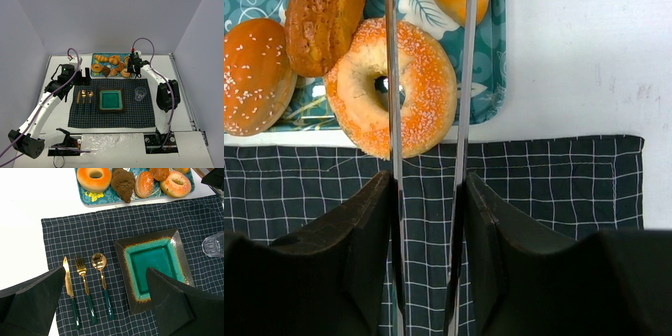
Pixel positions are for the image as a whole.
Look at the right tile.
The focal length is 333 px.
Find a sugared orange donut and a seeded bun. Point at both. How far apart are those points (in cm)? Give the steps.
Sugared orange donut: pixel (423, 96), depth ≈ 20.2 cm
Seeded bun: pixel (249, 75), depth ≈ 20.9 cm
Difference across the image ≈ 11.1 cm
Depth difference = 20.9 − 20.2 = 0.7 cm
Distance = √(difference across the image² + depth difference²) = √(11.1² + 0.7²) = 11.1 cm
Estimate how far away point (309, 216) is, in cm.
26.6
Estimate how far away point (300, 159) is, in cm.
26.1
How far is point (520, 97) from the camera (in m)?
0.243
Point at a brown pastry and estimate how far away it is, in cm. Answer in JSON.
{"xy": [328, 0], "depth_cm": 19.8}
